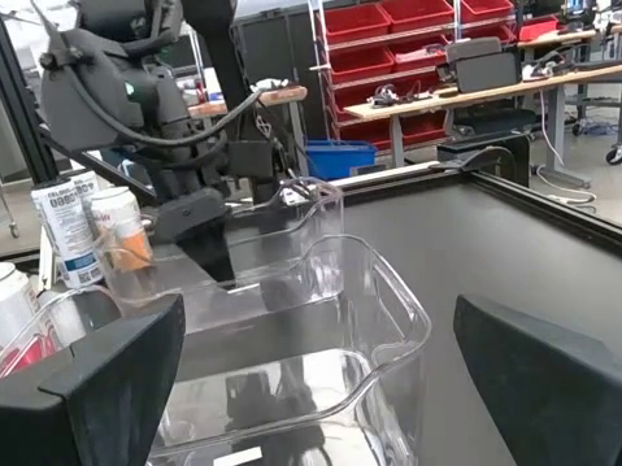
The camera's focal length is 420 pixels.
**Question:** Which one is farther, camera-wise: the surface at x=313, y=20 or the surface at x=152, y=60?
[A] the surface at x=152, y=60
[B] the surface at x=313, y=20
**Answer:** B

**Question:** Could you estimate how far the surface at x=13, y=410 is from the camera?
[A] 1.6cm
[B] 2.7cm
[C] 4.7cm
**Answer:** C

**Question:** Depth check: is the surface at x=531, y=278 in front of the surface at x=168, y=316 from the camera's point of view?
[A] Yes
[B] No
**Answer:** B

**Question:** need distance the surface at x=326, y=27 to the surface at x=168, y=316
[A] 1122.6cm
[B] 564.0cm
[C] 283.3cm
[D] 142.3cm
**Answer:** C

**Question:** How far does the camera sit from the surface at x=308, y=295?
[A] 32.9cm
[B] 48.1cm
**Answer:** B

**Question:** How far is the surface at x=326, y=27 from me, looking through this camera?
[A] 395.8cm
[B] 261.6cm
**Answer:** B

